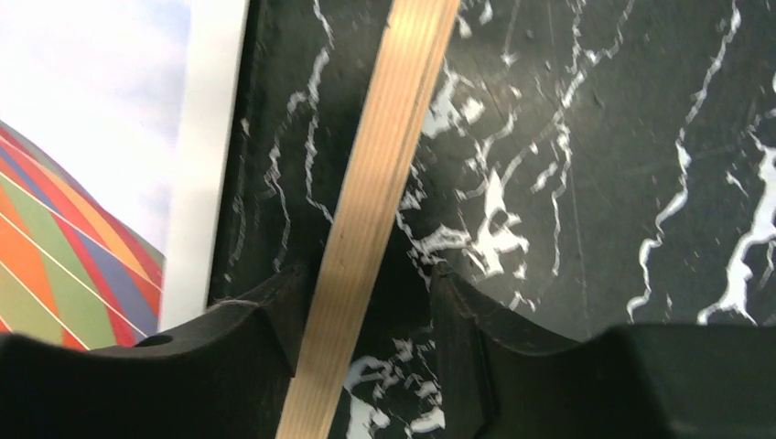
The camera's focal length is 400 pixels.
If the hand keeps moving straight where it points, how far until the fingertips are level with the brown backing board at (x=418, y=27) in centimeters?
4.3

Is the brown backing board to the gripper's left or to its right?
right

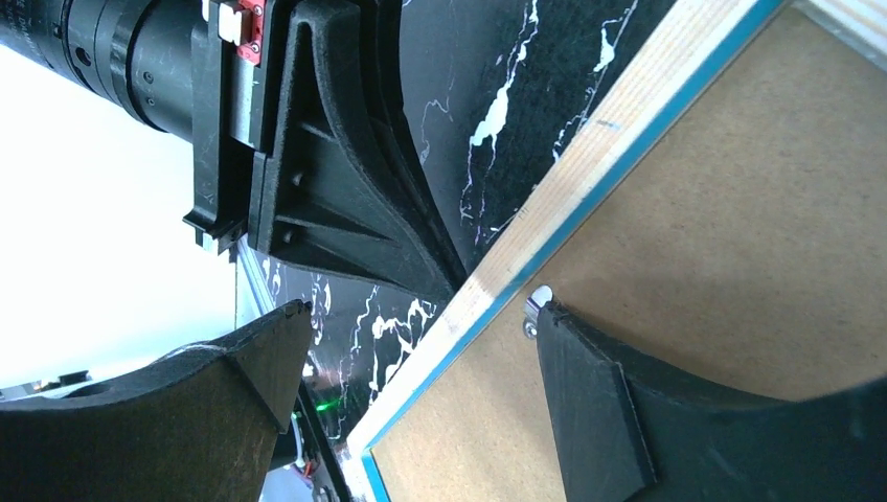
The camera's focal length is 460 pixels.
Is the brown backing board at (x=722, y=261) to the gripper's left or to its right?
right

